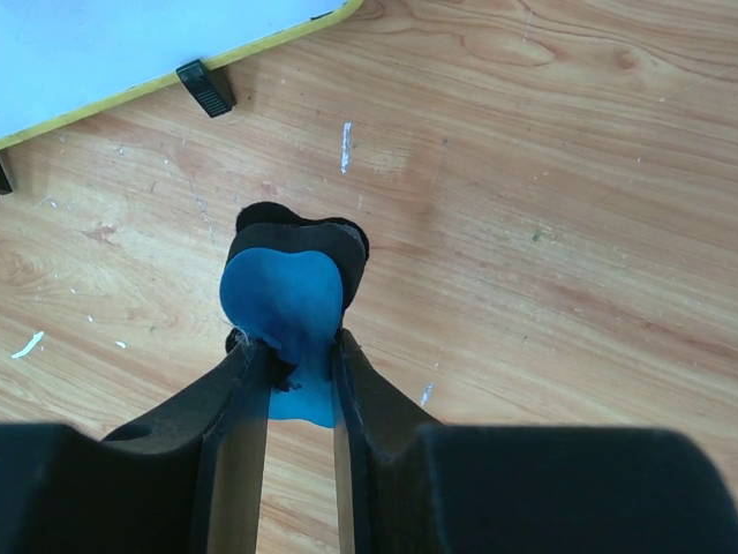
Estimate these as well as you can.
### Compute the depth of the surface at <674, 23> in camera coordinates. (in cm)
Somewhere near 23.1 centimetres.

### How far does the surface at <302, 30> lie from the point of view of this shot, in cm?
About 22.5 centimetres.

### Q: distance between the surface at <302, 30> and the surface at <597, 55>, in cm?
approx 13.7 centimetres

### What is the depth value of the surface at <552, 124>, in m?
It's about 0.246 metres away.

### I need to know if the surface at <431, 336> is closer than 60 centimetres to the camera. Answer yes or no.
yes

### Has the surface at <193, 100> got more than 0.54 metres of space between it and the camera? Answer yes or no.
no

